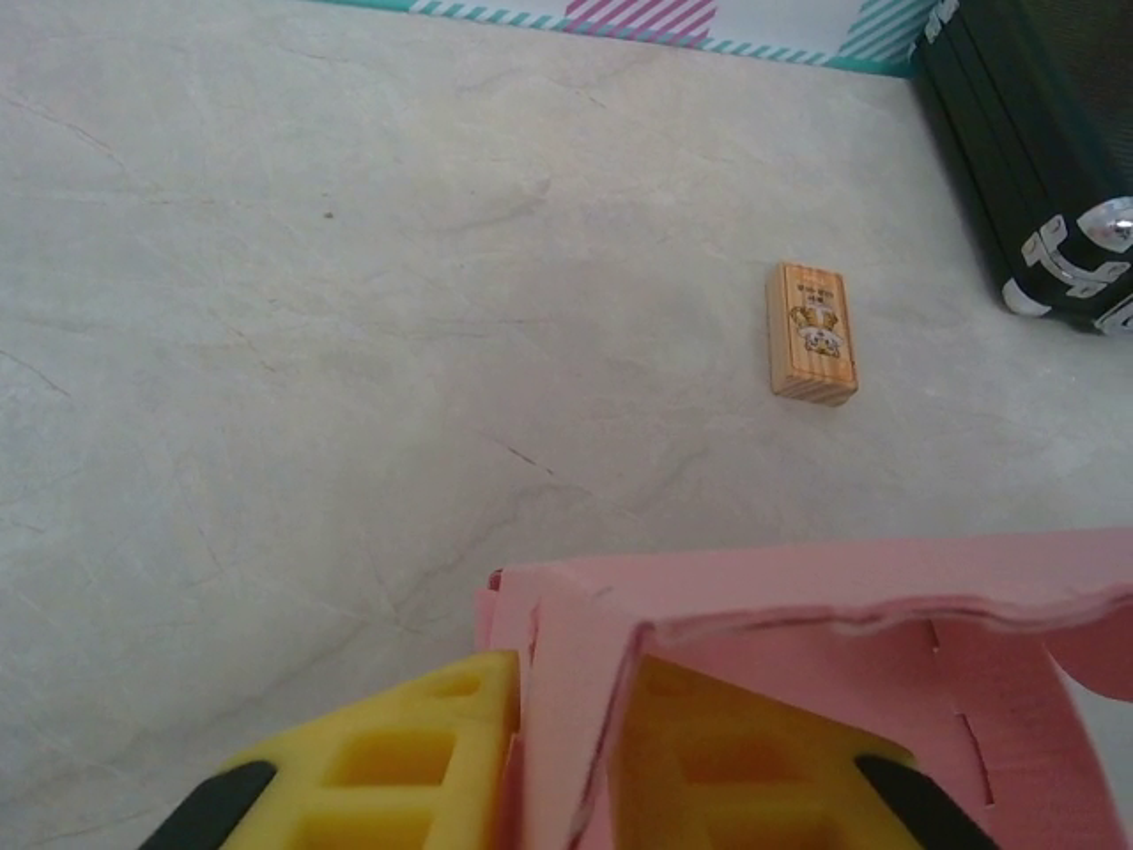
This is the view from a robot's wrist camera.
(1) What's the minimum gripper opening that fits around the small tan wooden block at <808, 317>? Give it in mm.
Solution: Roughly 32 millimeters.
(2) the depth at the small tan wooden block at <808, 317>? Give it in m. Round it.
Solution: That's 0.28 meters.
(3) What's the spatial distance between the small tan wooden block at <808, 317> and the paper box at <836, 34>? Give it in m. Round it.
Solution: roughly 0.25 meters
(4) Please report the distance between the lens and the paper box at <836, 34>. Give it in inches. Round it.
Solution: That's 17 inches.
